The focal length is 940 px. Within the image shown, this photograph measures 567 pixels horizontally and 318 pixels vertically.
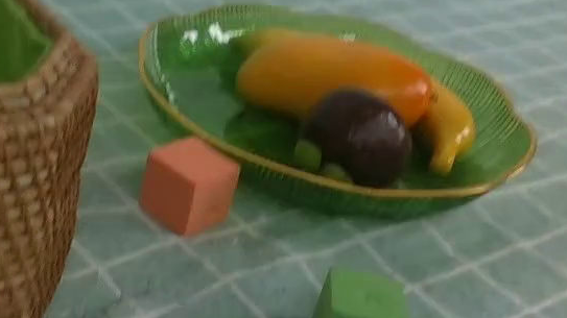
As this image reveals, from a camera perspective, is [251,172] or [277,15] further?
[277,15]

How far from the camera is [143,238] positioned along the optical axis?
1.487 ft

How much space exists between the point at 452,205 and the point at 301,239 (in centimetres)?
9.9

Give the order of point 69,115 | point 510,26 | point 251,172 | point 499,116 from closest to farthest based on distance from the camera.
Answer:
1. point 69,115
2. point 251,172
3. point 499,116
4. point 510,26

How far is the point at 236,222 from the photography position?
487 mm

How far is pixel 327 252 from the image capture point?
0.483m

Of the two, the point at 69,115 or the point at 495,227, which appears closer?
the point at 69,115

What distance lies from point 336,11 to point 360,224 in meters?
0.318

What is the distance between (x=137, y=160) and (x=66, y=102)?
18.3 cm

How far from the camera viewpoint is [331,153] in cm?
52.1

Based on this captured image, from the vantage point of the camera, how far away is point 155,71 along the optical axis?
0.564m

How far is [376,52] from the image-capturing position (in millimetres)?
598

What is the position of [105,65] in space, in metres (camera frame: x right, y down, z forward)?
(-0.115, -0.061, 0.606)

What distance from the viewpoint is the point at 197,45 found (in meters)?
0.625

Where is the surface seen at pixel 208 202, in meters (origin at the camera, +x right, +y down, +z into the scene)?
(-0.038, 0.022, 0.471)

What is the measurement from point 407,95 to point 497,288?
0.138 metres

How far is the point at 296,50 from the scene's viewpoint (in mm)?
600

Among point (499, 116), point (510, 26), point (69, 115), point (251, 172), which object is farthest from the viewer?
point (510, 26)

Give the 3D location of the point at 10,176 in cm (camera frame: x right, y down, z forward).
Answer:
(-9.6, 0.6, 32.5)

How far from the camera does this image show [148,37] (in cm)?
57.1

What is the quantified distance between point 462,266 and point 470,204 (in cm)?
6.7

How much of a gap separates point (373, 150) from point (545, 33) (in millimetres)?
395

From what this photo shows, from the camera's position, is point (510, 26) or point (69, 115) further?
point (510, 26)
